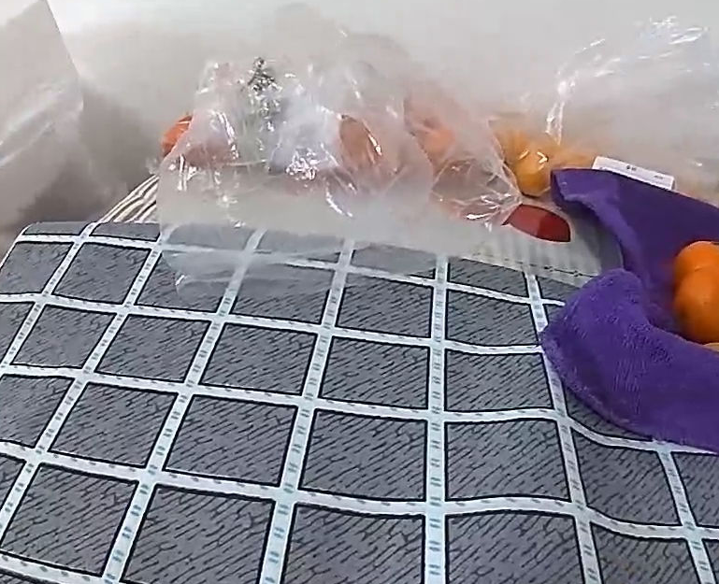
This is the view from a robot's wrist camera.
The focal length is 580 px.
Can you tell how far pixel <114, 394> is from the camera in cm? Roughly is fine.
Around 18 cm.
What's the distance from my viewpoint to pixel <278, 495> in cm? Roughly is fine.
Around 15 cm.
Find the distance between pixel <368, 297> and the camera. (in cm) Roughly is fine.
Around 24 cm.
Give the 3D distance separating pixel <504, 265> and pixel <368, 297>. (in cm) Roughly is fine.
Around 7 cm.
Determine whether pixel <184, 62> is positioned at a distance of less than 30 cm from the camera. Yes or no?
No.
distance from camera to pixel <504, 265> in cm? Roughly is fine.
Around 27 cm.
